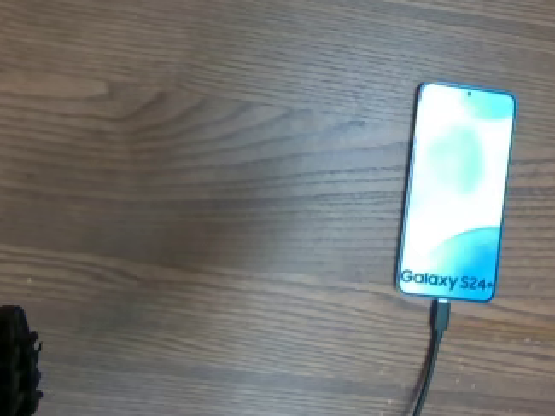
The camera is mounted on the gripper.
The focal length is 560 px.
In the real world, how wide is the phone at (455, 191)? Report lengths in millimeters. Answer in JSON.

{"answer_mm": 74}

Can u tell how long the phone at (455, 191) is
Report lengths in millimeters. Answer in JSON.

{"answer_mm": 158}

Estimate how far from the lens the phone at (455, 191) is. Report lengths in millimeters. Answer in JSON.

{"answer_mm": 411}

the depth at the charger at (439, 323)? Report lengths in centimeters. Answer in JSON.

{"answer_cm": 41.0}

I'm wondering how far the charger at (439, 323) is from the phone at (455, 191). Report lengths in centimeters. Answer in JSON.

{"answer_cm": 9.8}

